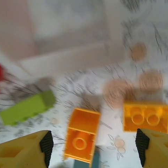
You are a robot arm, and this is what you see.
(1) Would the white bin seen at (64, 61) remain out ahead of the end effector after it moves 1.4 in forward?
Solution: yes
(2) Give the two-axis move, ignoring depth, that centers the gripper on the white bin seen at (64, 61). Give it in inches. Reply in plain English.
Solution: 1.2 in left and 1.3 in up should do it.
